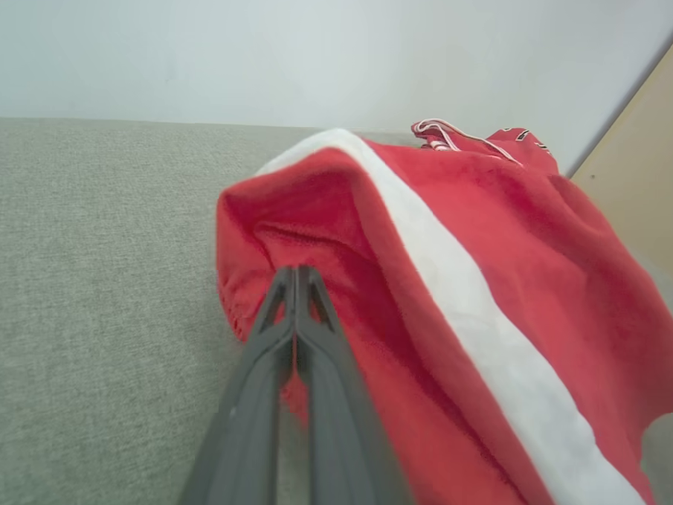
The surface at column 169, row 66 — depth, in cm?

42.5 centimeters.

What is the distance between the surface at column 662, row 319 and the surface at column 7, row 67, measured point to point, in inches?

22.4 inches.

